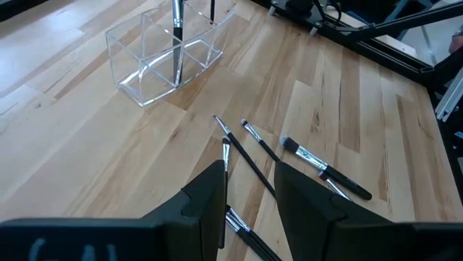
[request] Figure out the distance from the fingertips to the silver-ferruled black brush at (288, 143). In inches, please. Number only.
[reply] 8.9
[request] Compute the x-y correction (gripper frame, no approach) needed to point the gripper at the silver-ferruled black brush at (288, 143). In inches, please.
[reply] right 2.6, then down 2.8
